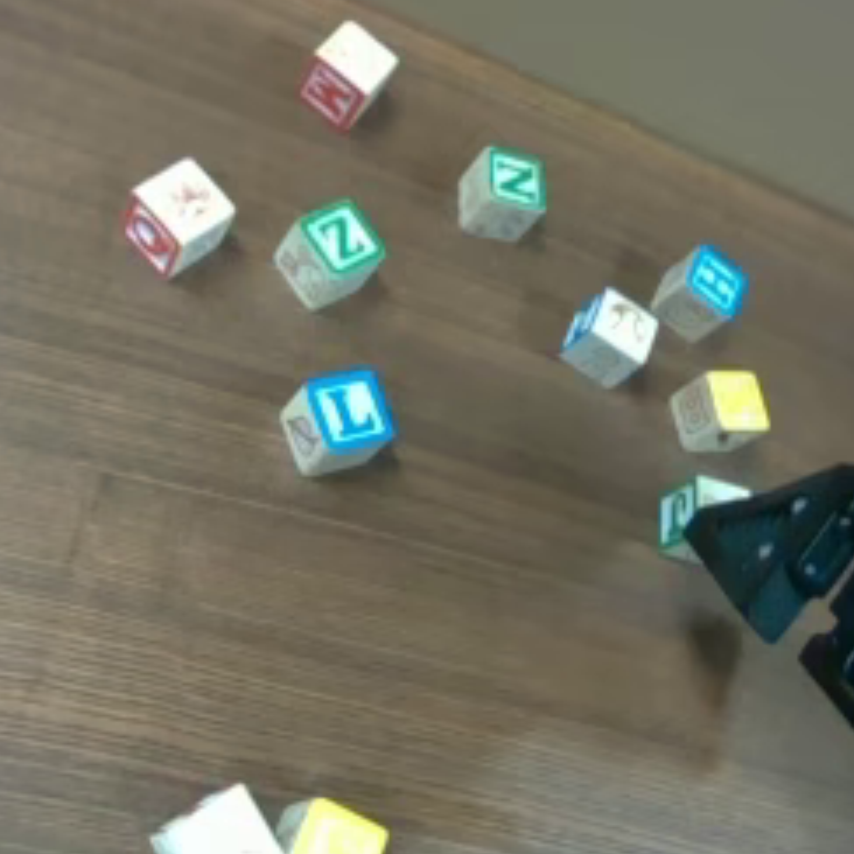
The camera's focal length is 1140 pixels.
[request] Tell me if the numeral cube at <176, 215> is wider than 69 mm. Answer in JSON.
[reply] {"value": false}
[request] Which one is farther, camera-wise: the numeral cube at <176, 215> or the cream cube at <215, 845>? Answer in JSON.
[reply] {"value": "numeral cube"}
